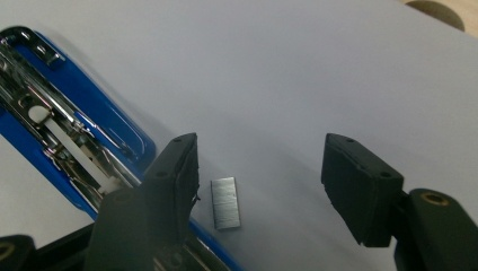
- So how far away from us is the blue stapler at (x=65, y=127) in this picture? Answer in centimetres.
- Estimated at 11.2 centimetres.
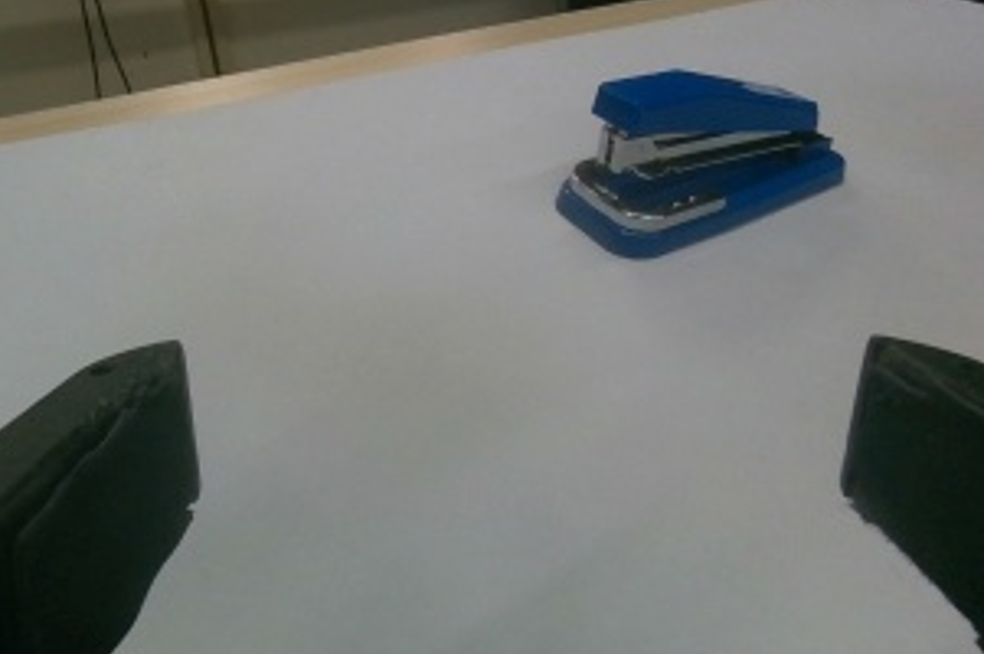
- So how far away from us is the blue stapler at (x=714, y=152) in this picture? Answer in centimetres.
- Estimated at 29.3 centimetres.
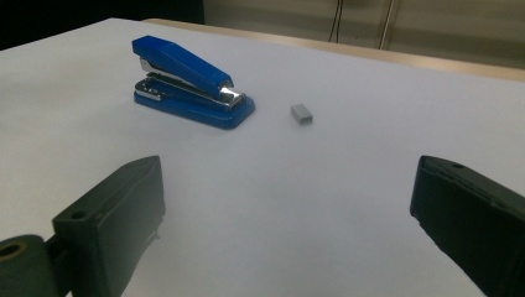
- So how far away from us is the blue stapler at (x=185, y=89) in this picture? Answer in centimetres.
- Estimated at 26.5 centimetres.
